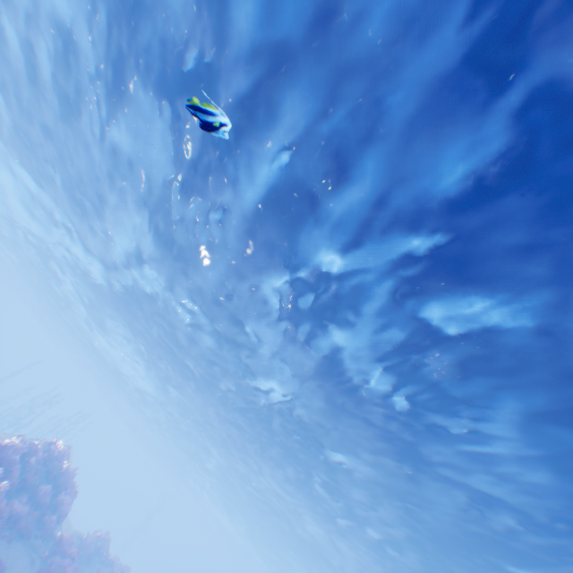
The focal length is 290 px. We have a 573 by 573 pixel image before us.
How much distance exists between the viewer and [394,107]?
6.68 metres

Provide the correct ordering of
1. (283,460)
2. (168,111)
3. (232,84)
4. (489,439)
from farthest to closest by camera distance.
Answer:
(283,460), (168,111), (489,439), (232,84)

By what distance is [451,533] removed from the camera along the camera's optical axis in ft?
44.4

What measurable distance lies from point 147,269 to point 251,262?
30.4 ft

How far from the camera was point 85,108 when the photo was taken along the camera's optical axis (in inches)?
529

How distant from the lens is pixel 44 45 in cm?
1284

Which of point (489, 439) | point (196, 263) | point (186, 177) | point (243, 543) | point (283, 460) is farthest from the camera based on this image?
point (243, 543)

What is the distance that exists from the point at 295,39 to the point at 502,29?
442cm

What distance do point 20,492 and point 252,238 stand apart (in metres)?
15.1

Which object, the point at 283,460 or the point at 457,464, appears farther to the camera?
the point at 283,460

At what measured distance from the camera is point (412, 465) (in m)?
12.7

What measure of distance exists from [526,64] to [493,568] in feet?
63.4

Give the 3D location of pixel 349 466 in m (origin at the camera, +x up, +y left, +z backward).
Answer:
(-9.90, -3.48, -15.80)

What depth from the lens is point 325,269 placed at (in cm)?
1010

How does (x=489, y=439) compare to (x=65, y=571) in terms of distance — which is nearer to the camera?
(x=489, y=439)

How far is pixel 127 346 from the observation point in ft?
95.2

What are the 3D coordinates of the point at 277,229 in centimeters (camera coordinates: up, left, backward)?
(207, 31, -1045)

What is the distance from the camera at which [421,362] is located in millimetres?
9742

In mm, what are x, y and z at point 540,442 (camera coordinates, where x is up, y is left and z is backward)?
(-4759, -7731, -8727)

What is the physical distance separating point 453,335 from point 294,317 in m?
5.98

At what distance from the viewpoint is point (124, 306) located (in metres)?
23.8

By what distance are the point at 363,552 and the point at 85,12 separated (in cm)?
3367

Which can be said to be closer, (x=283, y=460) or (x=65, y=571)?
(x=65, y=571)
